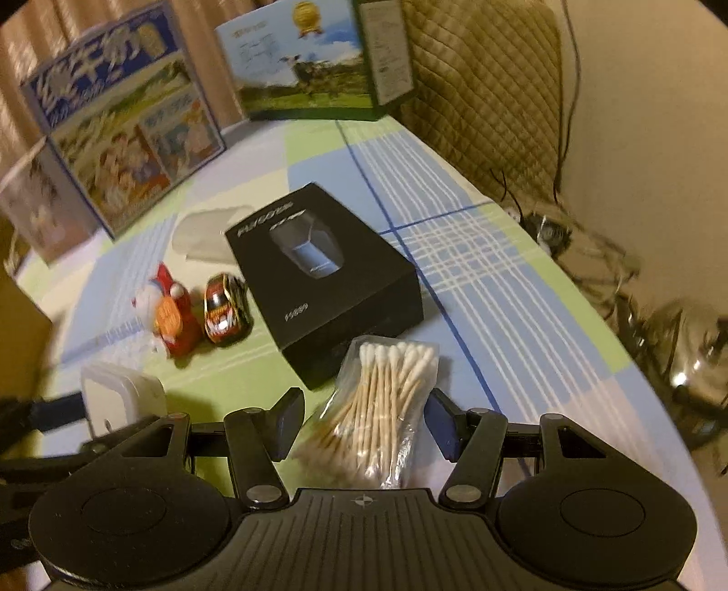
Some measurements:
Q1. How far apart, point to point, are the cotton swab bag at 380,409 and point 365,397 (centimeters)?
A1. approx. 0.9 centimeters

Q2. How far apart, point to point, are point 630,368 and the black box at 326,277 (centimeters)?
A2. approx. 18.4 centimeters

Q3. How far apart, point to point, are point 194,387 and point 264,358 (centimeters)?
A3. approx. 5.5 centimeters

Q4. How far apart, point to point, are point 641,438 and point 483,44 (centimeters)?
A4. approx. 68.2 centimeters

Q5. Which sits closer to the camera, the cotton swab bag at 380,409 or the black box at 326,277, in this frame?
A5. the cotton swab bag

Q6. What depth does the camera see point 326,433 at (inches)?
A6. approx. 5.5 inches

